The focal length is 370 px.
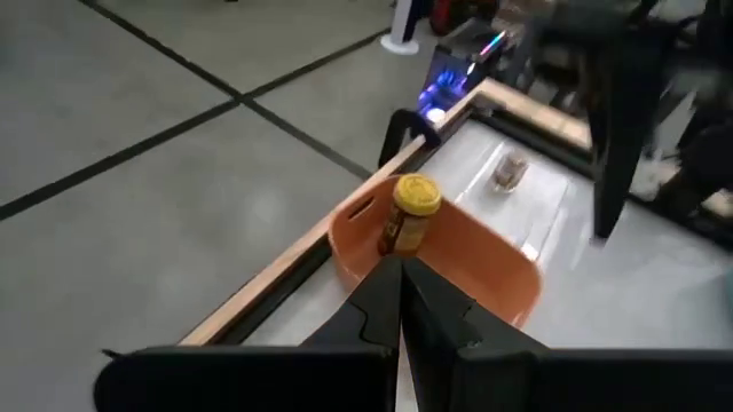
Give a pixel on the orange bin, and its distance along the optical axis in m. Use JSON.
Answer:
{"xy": [481, 258], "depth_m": 0.415}

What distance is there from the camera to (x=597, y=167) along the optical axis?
0.18m

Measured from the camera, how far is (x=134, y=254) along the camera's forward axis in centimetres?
132.8

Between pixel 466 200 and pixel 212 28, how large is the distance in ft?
8.63

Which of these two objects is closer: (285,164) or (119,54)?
(285,164)

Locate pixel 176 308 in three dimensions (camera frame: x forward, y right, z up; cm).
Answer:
(123.2, -64.2, -33.0)

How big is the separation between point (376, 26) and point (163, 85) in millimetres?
1675

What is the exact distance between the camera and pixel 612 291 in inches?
19.04

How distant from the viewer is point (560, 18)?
0.534 feet

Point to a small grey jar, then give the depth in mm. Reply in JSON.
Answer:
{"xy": [510, 171], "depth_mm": 554}

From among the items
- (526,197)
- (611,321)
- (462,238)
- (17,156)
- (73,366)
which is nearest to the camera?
(462,238)

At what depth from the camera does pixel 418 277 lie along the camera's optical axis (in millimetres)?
88

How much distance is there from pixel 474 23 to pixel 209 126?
1.45 metres

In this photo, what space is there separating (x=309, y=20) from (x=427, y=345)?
3174 millimetres

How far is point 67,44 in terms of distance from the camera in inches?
83.85

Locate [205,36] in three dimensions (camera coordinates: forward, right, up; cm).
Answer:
(244.5, -108.5, 115.4)

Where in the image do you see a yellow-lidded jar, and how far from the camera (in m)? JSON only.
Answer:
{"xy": [409, 214], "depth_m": 0.386}

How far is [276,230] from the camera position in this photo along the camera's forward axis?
1507mm

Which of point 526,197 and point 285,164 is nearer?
point 526,197

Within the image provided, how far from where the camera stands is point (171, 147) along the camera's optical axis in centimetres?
171.6
